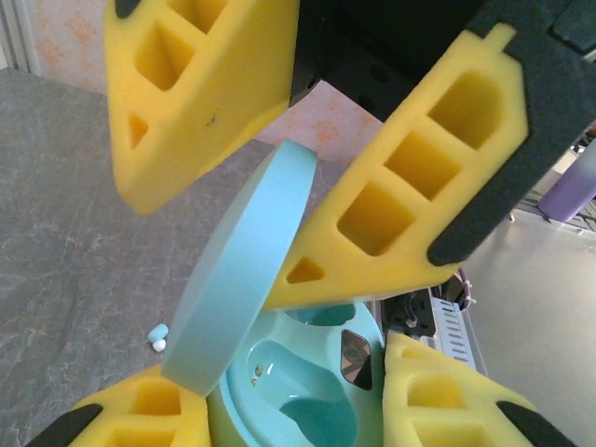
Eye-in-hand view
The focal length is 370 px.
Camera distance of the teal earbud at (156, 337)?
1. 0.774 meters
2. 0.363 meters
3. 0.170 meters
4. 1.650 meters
2.
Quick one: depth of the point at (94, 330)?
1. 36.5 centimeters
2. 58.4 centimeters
1.
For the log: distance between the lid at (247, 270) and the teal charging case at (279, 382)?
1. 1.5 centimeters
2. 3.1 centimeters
2.
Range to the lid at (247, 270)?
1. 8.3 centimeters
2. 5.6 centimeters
2.
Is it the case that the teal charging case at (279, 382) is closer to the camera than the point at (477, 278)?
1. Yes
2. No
1.
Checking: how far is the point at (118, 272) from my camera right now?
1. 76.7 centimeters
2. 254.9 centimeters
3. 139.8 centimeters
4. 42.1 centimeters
4.
